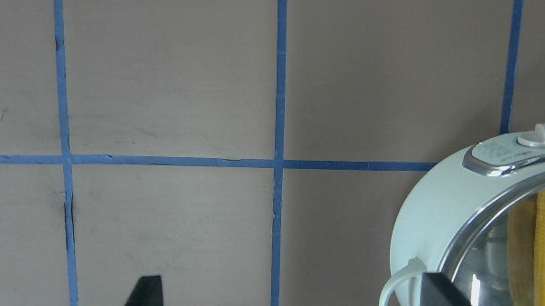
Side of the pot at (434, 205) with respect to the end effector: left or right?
Hmm, right.

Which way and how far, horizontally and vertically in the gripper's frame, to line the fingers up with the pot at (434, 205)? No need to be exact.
The gripper should go 0.15 m right and 0.03 m down.

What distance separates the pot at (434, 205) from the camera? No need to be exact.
0.37 m or so.

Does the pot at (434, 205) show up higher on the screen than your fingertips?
Yes.

